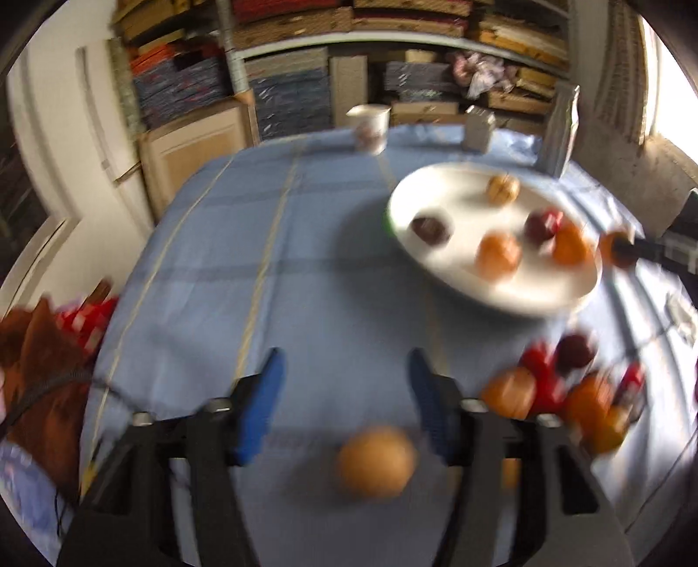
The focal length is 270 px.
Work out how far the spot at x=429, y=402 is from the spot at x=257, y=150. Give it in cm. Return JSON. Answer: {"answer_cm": 60.8}
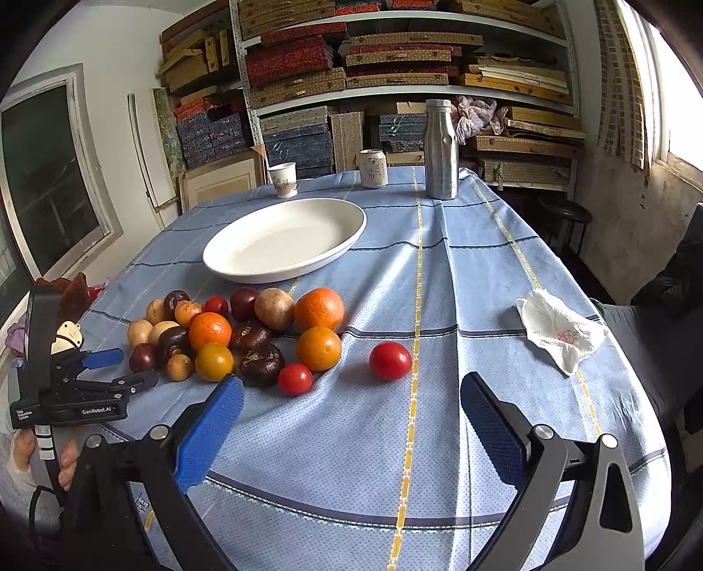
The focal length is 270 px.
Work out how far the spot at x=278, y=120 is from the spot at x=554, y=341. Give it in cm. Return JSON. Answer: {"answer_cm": 160.5}
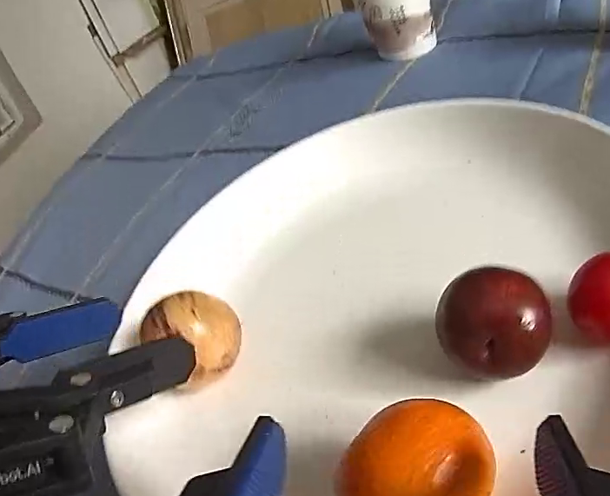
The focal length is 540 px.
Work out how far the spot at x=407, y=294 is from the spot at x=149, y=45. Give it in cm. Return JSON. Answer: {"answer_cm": 157.3}
